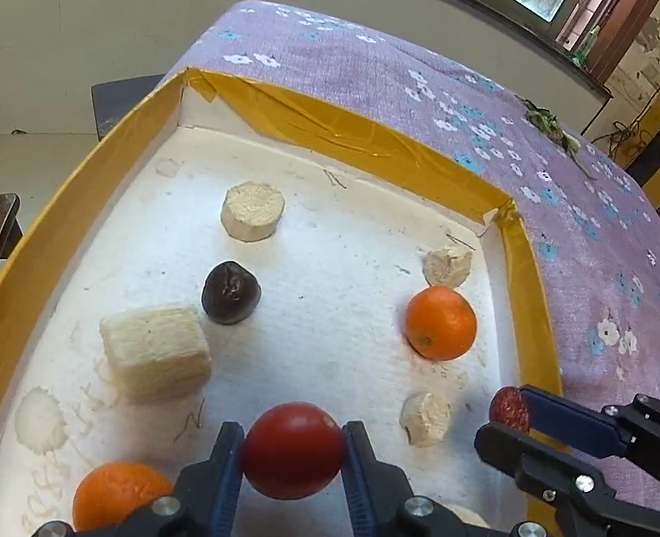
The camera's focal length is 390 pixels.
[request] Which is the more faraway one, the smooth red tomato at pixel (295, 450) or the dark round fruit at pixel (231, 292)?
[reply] the dark round fruit
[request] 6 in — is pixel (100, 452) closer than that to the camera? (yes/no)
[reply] yes
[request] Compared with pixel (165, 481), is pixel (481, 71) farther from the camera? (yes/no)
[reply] yes
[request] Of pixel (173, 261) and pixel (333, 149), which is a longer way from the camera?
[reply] pixel (333, 149)
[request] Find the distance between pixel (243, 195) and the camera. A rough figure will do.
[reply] 7 in
